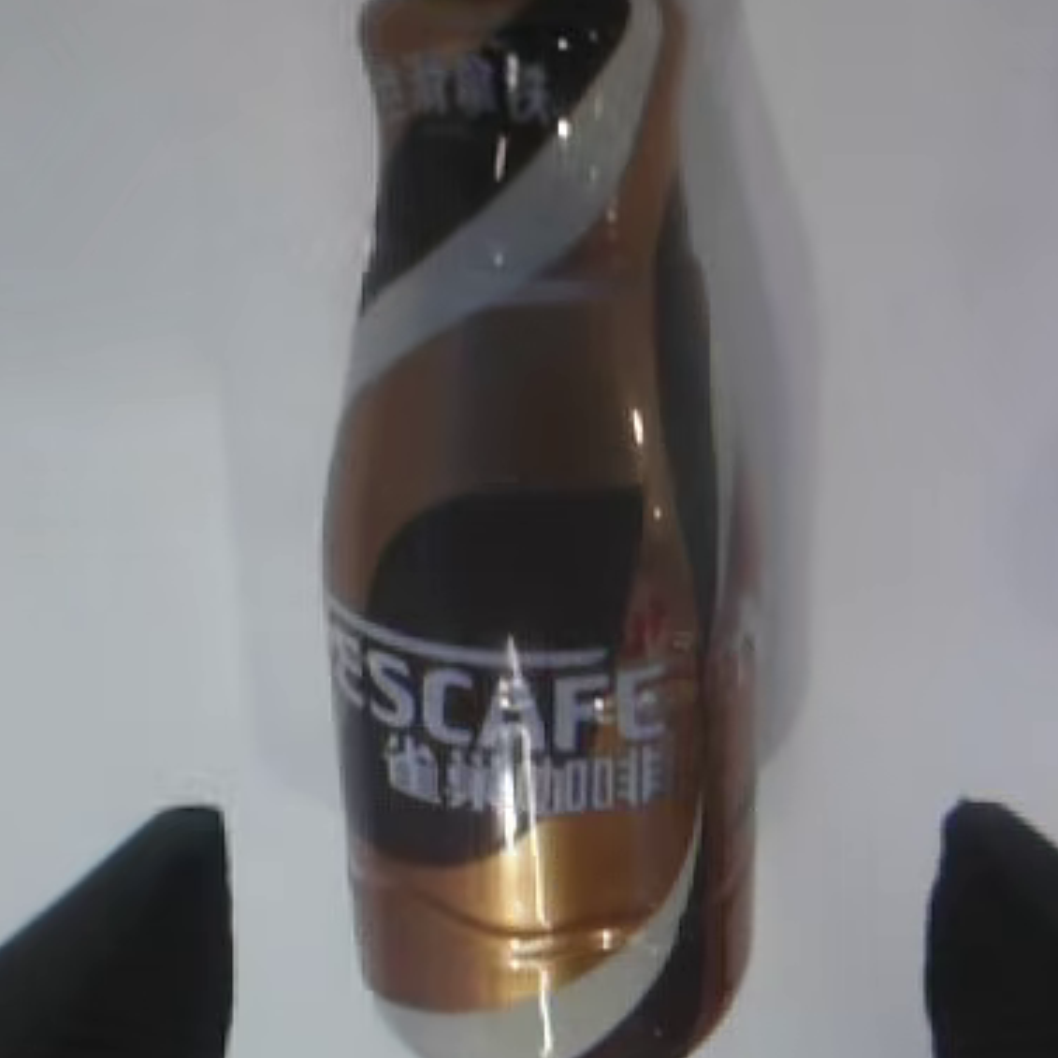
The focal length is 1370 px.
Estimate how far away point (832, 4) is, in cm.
17.6
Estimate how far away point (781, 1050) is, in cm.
25.9
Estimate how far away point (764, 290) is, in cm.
19.3
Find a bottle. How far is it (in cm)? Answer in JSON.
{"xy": [537, 545], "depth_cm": 15.4}
